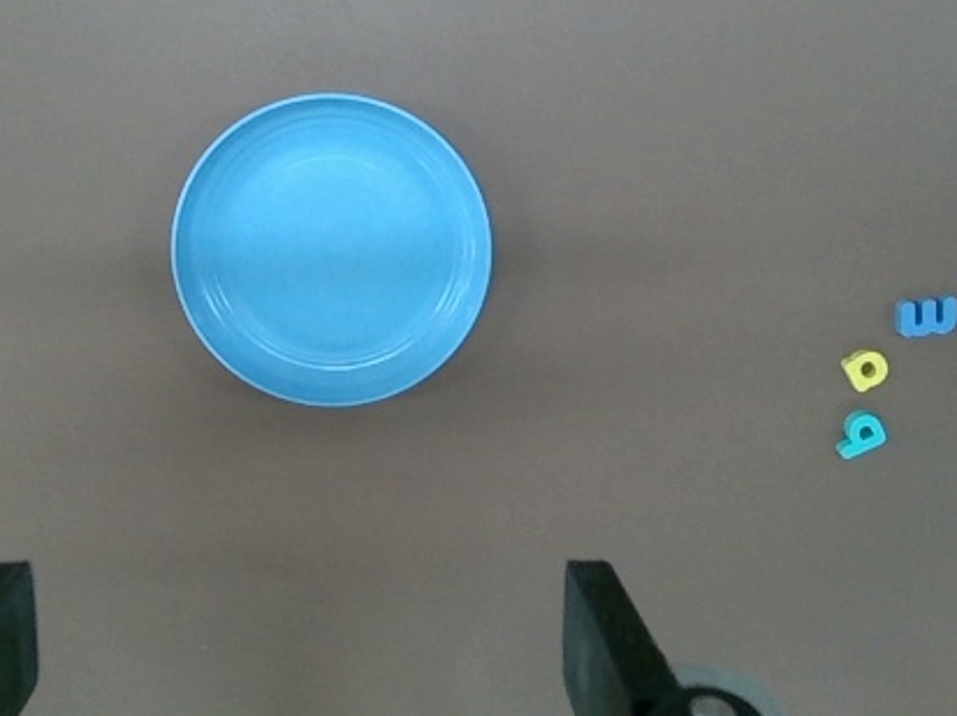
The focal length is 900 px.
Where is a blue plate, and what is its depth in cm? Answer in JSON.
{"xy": [330, 253], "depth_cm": 57.3}
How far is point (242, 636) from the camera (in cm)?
62.8
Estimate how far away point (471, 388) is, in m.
0.595
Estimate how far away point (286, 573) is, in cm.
61.9
